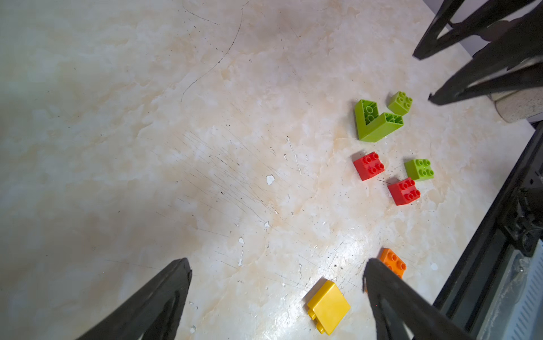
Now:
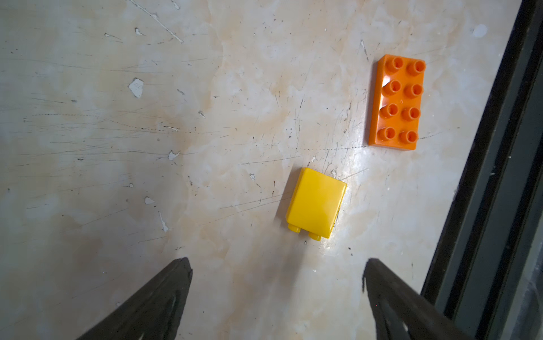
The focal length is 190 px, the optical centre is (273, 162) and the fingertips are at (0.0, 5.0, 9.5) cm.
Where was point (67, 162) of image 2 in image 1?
[215, 190]
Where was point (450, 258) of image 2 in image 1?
out of view
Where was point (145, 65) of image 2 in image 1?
[279, 172]
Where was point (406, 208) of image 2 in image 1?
out of view
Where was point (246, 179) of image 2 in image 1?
[296, 265]
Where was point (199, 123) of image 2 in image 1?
[288, 217]
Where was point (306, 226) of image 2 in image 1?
[320, 318]
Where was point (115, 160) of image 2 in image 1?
[238, 206]
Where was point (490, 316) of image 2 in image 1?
out of view
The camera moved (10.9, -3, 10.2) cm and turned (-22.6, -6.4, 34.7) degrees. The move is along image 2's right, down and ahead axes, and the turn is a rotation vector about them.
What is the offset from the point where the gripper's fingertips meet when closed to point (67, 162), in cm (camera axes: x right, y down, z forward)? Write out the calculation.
Match in image 1: (215, 190)
Lens distortion: small
Without the rotation = (215, 190) rotated by (22.6, 6.4, -34.7) degrees = (240, 140)
Disparity in x = 240 - 67 = 173 px
Pixels from centre = 240 - 273 = -33 px
Depth = (focal length × move right - pixels from centre × move ahead) / disparity = (190 × 10.9 - (-33) × 10.2) / 173 = (2071 - (-336.6)) / 173 = 2407.6 / 173 = 13.9 cm
Right of the camera = (x - centre x) × depth / focal length = (67 - 273) × 13.9 / 190 = -15.1 cm
Down from the camera = (y - centre y) × depth / focal length = (162 - 162) × 13.9 / 190 = 0.0 cm
From the fingertips = (right, down, depth) - fingertips = (-15.1, 0.0, 13.9) - (0.0, 5.0, 9.5) = (-15.1, -5.0, 4.4) cm
If I closed now, would that point be between the fingertips? no
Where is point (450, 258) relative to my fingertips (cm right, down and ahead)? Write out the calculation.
Match in image 1: out of view, so can't triangulate
Depth ≈ 14.9 cm
Right of the camera ≈ 13.9 cm
Down from the camera ≈ 7.0 cm
From the fingertips = (right, down, depth) - fingertips = (13.9, 7.0, 14.9) - (0.0, 5.0, 9.5) = (13.9, 2.0, 5.4) cm
If I closed now, would that point be between the fingertips? no
